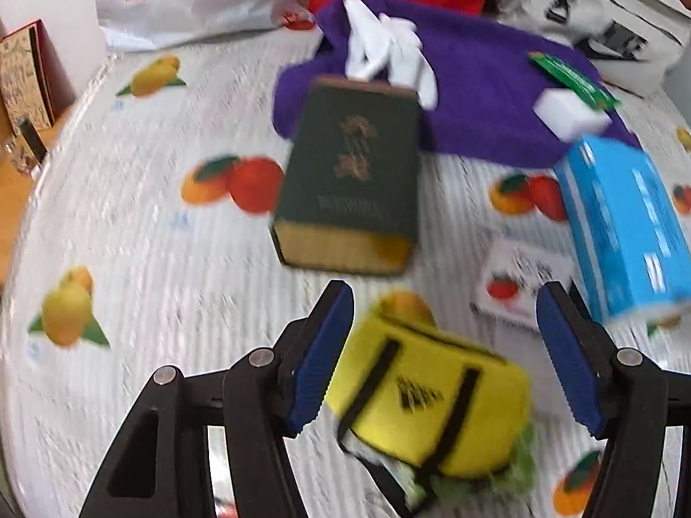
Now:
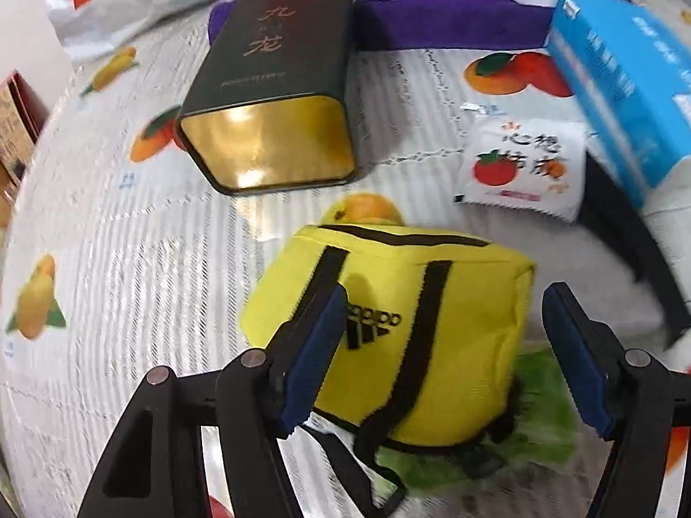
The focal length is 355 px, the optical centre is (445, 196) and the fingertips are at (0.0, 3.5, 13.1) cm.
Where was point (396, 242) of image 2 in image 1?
[438, 343]
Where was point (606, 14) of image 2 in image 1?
[613, 166]
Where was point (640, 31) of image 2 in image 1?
[635, 185]
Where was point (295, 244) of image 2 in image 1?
[360, 329]
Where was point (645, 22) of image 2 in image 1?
[641, 176]
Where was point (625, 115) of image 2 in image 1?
[605, 260]
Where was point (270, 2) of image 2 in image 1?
[348, 104]
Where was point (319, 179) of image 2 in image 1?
[369, 270]
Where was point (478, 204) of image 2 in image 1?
[488, 315]
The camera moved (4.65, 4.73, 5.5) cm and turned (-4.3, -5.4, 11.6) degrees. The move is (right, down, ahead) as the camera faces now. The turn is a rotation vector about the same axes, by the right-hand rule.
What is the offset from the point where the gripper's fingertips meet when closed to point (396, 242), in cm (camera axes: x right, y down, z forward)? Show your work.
Same point in image 1: (438, 343)
Lens distortion: small
Corrected for the turn = (438, 343) rotated by (4.3, 5.4, -11.6) degrees = (498, 309)
Disparity in x = 498 - 396 = 102 px
Pixels from centre = 498 - 445 = 53 px
Depth = (focal length · move right - pixels from centre · move ahead) / disparity = (355 · 4.65 - 53 · 5.5) / 102 = (1650.75 - 291.5) / 102 = 1359.25 / 102 = 13.3 cm
Right of the camera = (x - centre x) · depth / focal length = (396 - 445) · 13.3 / 355 = -1.8 cm
Down from the camera = (y - centre y) · depth / focal length = (242 - 196) · 13.3 / 355 = 1.7 cm
From the fingertips = (right, down, depth) - fingertips = (-1.8, 1.7, 13.3) - (0.0, 3.5, 13.1) = (-1.8, -1.8, 0.2) cm
Between the fingers? maybe
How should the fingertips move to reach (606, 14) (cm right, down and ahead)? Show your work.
Same point in image 1: (613, 166)
Lens distortion: too large to triangulate
Estimated depth ≈ 19.6 cm
Right of the camera ≈ 10.7 cm
Down from the camera ≈ -12.2 cm
From the fingertips = (right, down, depth) - fingertips = (10.7, -12.2, 19.6) - (0.0, 3.5, 13.1) = (10.7, -15.7, 6.5) cm
Between the fingers? no
